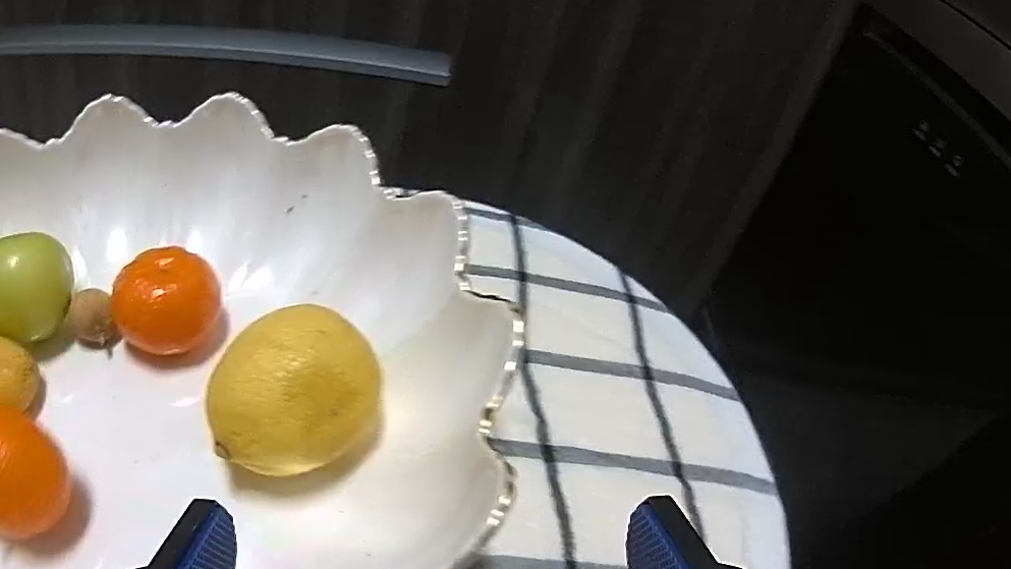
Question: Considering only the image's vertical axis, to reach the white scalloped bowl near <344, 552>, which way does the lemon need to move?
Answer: down

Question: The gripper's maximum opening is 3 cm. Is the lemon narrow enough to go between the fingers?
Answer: no

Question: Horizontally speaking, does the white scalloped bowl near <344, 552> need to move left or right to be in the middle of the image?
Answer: right

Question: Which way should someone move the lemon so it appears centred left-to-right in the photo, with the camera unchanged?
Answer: right

